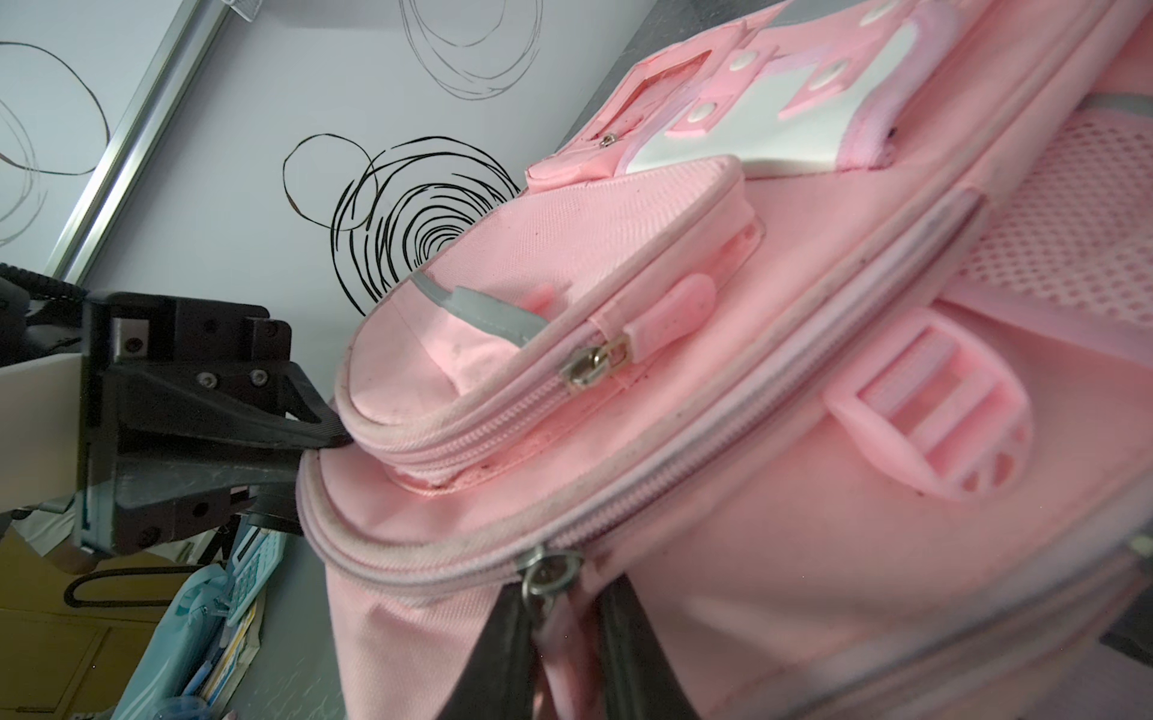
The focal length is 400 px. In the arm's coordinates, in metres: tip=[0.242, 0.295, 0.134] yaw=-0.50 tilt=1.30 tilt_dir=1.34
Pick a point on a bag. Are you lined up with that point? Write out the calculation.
Bag: at (746, 413)
Going straight down, the gripper lands at: (558, 586)
Offset right in the image ≈ 0.052 m
Offset up in the image ≈ 0.022 m
Image right, in the arm's axes = (cos(yaw), sin(yaw)) = (cos(-0.50), sin(-0.50)) = (0.878, -0.479)
Image up, in the arm's axes = (-sin(yaw), cos(yaw)) = (0.479, 0.878)
Move = offset right · image right + offset up · image up = 0.052 · (0.878, -0.479) + 0.022 · (0.479, 0.878) = (0.056, -0.006) m
Target = tip + move = (0.242, 0.295) + (0.056, -0.006) = (0.298, 0.289) m
Distance to move = √(0.056² + (-0.006)²) = 0.056 m
Lined up (within 0.02 m)? 0.056 ≥ 0.02, so no
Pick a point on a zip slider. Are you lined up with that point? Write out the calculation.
Zip slider: at (550, 568)
Going straight down, the gripper lands at: (558, 586)
Offset right in the image ≈ 0.011 m
Offset up in the image ≈ -0.001 m
Image right, in the arm's axes = (cos(yaw), sin(yaw)) = (cos(-0.50), sin(-0.50)) = (0.878, -0.479)
Image up, in the arm's axes = (-sin(yaw), cos(yaw)) = (0.479, 0.878)
Move = offset right · image right + offset up · image up = 0.011 · (0.878, -0.479) + (-0.001) · (0.479, 0.878) = (0.009, -0.006) m
Target = tip + move = (0.242, 0.295) + (0.009, -0.006) = (0.251, 0.289) m
Distance to move = √(0.009² + (-0.006)²) = 0.011 m
Lined up (within 0.02 m)? 0.011 < 0.02, so yes
